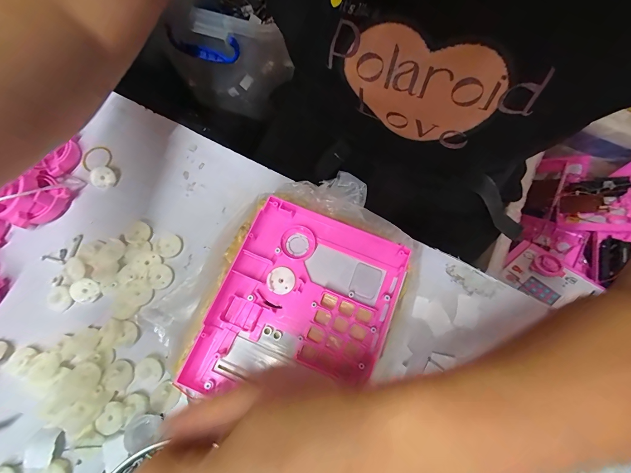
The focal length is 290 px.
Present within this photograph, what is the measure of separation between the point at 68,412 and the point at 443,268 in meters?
0.345

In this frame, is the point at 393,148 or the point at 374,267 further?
the point at 393,148

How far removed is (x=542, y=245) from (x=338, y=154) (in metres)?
0.562

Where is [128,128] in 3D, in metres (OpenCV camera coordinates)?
(-0.209, -0.120, 0.325)

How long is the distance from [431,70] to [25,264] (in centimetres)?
38.3

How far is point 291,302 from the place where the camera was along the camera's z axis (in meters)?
0.243

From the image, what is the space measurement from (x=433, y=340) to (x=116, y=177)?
35.5 cm

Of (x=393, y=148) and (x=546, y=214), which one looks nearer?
(x=393, y=148)

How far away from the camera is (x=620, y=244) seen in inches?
21.34

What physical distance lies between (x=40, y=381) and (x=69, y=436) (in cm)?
5.2

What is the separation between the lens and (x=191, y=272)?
10.98 inches

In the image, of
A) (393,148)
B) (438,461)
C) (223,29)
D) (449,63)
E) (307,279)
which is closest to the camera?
(438,461)

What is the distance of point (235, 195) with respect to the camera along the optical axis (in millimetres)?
306

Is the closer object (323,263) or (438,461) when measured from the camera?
(438,461)

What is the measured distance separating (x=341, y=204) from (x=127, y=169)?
0.767 ft

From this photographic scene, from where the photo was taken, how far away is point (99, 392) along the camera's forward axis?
0.784 ft

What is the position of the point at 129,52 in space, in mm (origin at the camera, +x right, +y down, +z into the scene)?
(-146, -145, 229)

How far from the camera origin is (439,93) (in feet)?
0.632

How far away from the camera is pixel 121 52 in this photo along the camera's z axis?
21.9cm

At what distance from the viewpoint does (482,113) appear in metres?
0.192

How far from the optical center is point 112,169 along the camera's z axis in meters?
0.306

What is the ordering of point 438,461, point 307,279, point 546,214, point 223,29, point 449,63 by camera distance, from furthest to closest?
point 546,214 > point 223,29 > point 307,279 > point 449,63 > point 438,461

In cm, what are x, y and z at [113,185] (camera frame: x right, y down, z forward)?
(-21.2, -5.3, 30.5)
